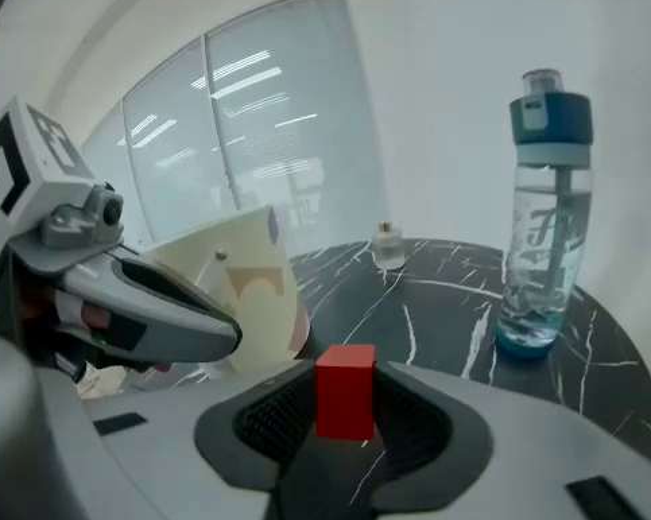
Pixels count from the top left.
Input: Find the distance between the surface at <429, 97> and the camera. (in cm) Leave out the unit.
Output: 80.9
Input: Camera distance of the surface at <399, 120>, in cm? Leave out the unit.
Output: 105.4
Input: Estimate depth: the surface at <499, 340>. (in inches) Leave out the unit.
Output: 6.7
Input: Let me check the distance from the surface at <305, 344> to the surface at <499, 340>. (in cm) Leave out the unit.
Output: 24.6
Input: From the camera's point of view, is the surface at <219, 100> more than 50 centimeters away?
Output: yes
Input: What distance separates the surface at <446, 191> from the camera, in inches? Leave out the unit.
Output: 36.1
